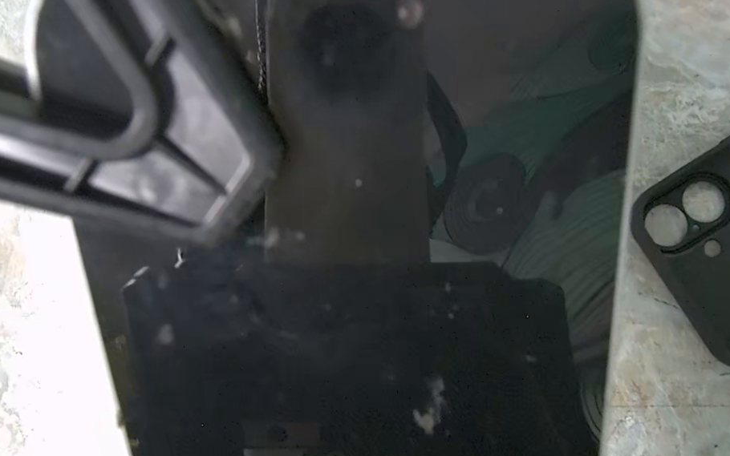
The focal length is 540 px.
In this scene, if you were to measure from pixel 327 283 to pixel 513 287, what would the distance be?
24mm

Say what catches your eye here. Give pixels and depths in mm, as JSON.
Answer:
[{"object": "phone", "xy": [377, 335], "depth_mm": 71}]

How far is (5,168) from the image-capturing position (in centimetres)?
5.7

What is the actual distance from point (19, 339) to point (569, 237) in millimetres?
265

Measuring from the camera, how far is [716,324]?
0.663 feet

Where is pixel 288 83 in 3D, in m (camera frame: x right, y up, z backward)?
(-0.009, 0.015, -0.064)

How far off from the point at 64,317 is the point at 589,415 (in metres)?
0.245

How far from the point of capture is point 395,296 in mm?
70

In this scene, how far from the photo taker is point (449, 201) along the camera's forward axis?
0.068 m

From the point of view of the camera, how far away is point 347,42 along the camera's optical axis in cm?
6.4

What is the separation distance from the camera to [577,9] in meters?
0.063

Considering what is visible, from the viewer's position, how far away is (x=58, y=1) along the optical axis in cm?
5.7

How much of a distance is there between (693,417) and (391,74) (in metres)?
0.198

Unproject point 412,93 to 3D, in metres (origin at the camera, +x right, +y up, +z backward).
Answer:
(0.006, 0.014, -0.064)

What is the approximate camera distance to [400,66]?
0.209 feet
